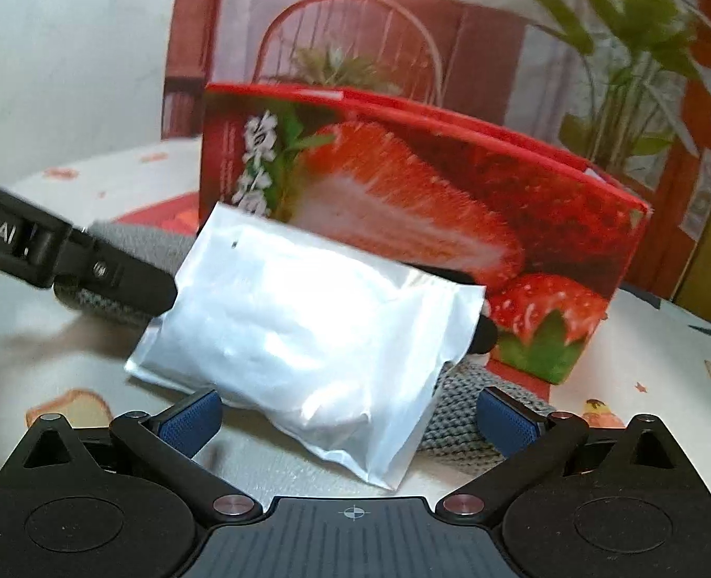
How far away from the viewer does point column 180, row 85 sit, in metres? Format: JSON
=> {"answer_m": 0.847}
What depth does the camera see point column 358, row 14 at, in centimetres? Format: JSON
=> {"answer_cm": 60.3}
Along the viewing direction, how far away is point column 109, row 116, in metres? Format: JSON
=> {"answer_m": 0.955}
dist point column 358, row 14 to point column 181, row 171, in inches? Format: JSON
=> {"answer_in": 17.8}
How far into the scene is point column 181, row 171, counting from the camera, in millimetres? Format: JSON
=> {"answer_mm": 454}
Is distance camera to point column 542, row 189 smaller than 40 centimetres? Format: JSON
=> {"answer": true}
